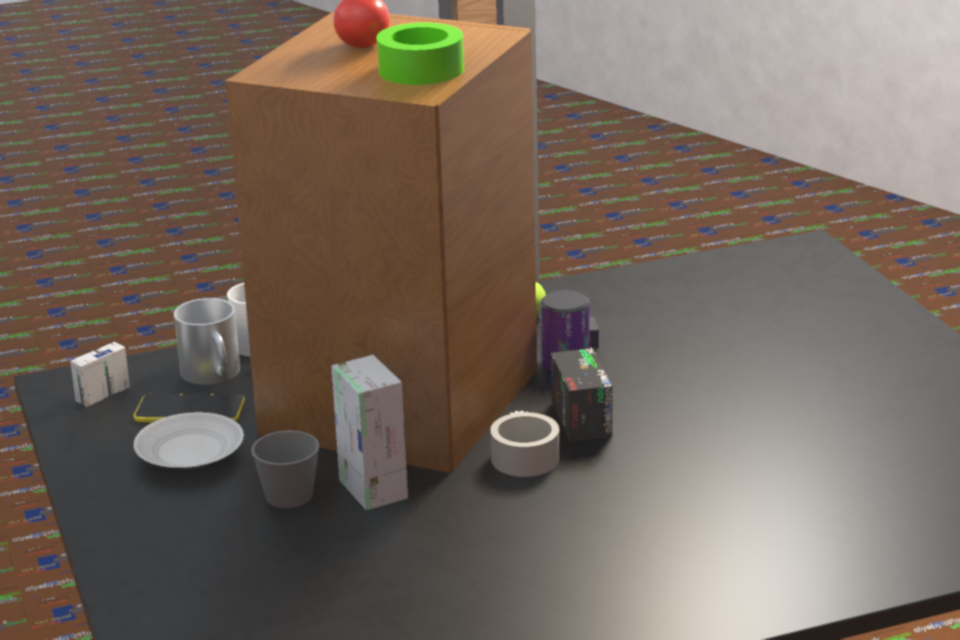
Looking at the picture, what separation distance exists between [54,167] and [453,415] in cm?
325.4

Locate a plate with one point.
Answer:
[188, 440]

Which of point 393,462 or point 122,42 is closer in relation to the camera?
point 393,462

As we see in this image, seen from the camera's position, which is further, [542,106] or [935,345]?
[542,106]

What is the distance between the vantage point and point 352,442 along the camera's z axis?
8.640 feet

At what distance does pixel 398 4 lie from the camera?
6.629 m

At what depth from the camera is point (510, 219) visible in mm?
2789

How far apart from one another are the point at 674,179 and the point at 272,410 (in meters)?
2.831

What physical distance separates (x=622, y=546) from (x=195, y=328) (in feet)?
2.552

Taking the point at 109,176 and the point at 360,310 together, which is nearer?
the point at 360,310

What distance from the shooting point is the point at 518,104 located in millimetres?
2749

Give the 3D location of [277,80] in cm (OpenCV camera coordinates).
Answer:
(-26.7, -31.6, 259.4)

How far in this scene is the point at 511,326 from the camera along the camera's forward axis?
2859 mm

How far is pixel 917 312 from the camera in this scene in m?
3.133

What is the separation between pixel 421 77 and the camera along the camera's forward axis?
2558 mm

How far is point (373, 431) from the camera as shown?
8.533ft

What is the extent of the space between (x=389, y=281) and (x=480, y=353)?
0.203 meters

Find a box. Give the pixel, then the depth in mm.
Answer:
[582,395], 2766 mm

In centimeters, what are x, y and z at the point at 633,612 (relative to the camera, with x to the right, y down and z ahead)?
(18.9, 36.0, 241.8)
